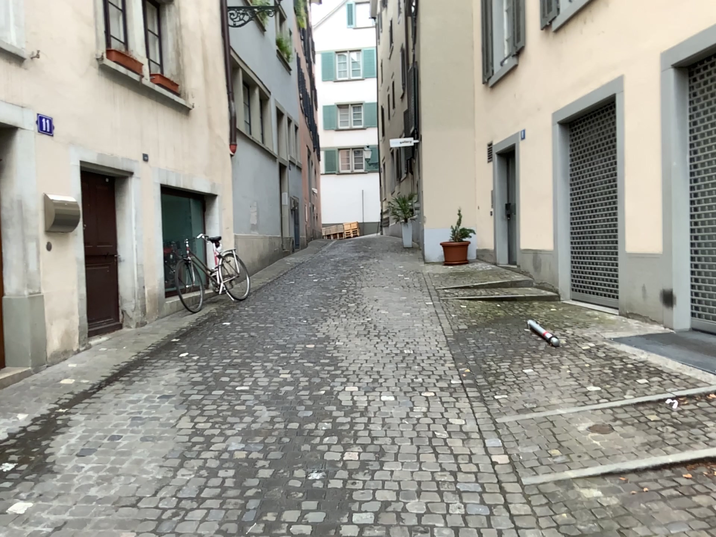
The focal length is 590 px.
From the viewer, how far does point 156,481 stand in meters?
2.99

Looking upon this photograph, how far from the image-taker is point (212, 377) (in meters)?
4.72

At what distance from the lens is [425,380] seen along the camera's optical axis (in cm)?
453

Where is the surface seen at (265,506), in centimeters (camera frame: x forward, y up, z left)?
(276, -110, 40)

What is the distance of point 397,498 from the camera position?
9.23 feet

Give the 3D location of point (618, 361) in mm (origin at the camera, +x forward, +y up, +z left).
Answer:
(4641, -720, -2080)

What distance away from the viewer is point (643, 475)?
9.51 ft

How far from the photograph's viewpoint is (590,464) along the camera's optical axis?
3033 mm

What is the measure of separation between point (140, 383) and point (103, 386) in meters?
0.27

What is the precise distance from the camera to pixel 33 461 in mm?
3219

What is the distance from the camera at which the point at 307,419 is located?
3.80 m

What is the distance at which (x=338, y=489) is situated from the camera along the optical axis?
114 inches

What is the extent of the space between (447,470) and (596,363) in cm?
211

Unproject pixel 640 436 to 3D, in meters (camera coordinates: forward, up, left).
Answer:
(3.29, -0.93, -1.60)

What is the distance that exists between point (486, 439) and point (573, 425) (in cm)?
54
